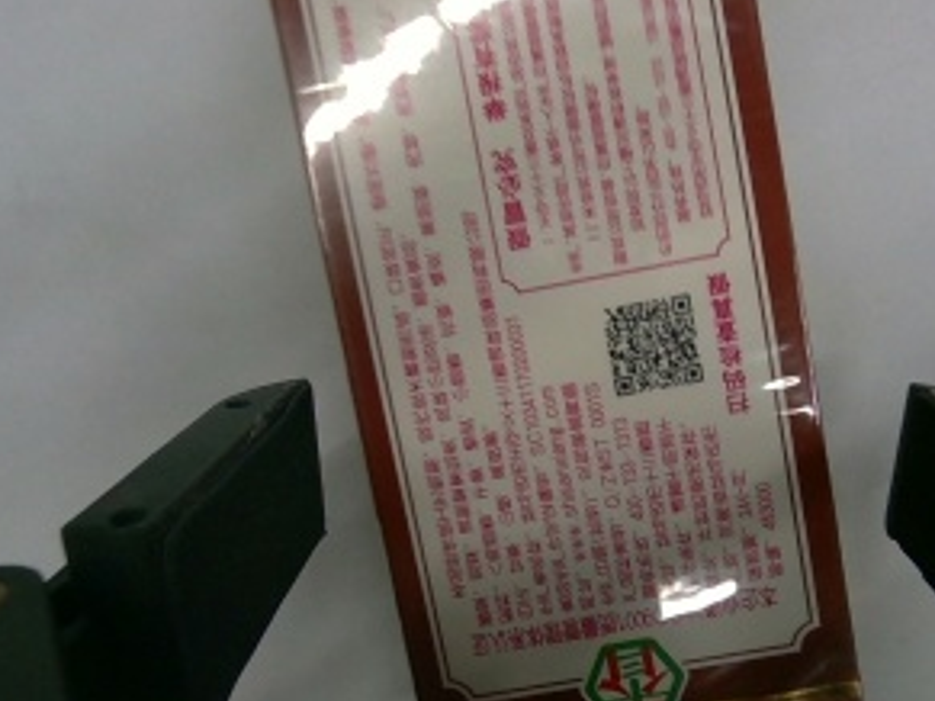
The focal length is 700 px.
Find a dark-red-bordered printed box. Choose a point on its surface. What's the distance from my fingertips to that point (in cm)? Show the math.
Where the fingertips would meet: pixel (599, 423), depth ~ 11.4 cm
Dark-red-bordered printed box: pixel (538, 127), depth ~ 8.6 cm
Forward = object depth - fingertip depth = 8.6 - 11.4 = -2.8 cm
Right of the fingertips ~ -1.0 cm
Down from the fingertips ~ -3.8 cm
Total distance = sqrt(forward**2 + right**2 + down**2) = sqrt((-2.8)**2 + (-1.0)**2 + (-3.8)**2) = 4.8 cm
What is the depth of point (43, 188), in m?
0.12
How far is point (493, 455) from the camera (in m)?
0.09
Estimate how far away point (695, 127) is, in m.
0.09
